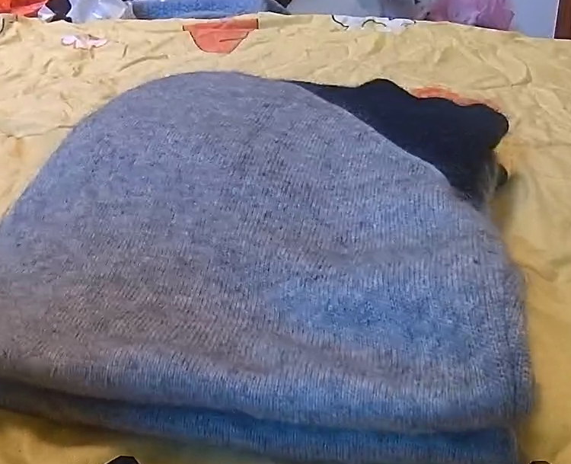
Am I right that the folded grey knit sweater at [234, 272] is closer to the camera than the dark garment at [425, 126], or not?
Yes.
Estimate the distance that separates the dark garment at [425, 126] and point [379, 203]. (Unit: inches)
Approximately 2.6 inches.
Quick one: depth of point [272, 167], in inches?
Approximately 8.6 inches.
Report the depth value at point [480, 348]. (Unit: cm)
Approximately 12.4 centimetres.
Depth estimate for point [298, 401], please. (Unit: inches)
Approximately 5.2 inches.
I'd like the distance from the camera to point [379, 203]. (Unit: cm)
Approximately 20.0 centimetres.
